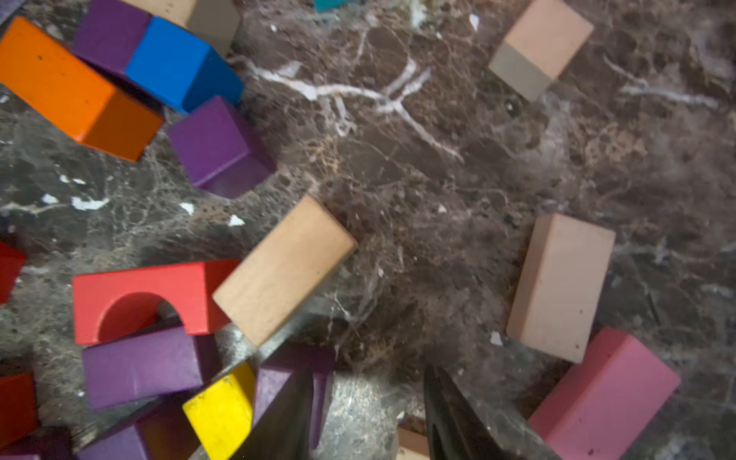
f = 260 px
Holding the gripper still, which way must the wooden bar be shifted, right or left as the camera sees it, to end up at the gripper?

left

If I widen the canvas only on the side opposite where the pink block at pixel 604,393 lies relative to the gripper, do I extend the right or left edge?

left

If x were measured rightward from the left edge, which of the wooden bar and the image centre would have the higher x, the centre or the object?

the object

